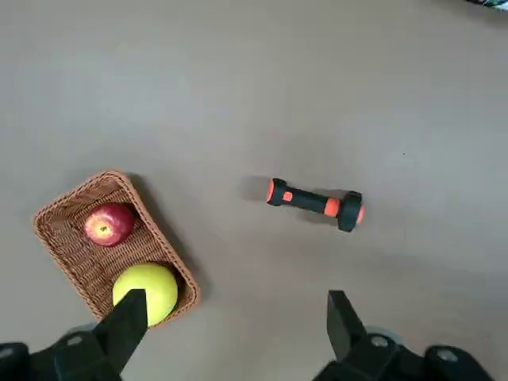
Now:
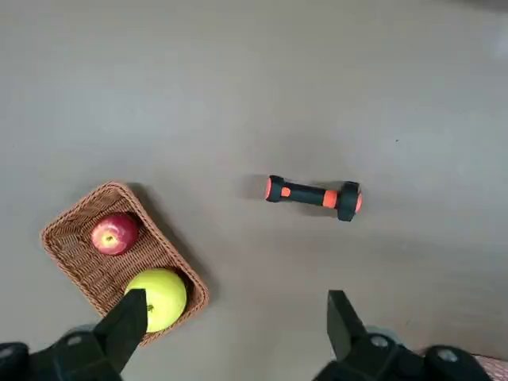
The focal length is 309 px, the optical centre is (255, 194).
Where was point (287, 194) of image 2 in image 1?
[289, 198]
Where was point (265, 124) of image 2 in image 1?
[272, 125]
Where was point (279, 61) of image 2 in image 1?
[292, 63]
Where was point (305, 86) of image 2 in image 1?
[316, 90]
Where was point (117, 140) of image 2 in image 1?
[119, 129]
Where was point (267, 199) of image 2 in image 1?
[268, 202]
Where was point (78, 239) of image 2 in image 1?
[71, 226]
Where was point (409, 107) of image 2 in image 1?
[419, 121]
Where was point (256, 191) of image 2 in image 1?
[258, 193]
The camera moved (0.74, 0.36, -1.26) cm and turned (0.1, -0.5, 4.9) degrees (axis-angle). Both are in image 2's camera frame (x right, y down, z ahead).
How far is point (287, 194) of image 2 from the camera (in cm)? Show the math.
In image 1: (289, 198)
Lens distortion: small
Without the rotation = (289, 198) rotated by (-0.1, 0.5, -4.9) degrees = (292, 196)
Disparity in x = 292 - 287 = 5 px, too small to triangulate
Estimated depth ≈ 54.5 cm
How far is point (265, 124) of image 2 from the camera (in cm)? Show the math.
In image 1: (272, 125)
Lens distortion: small
Without the rotation = (272, 125) rotated by (-0.1, 0.5, -4.9) degrees = (269, 124)
Disparity in x = 269 - 265 = 4 px, too small to triangulate
Estimated depth ≈ 59.7 cm
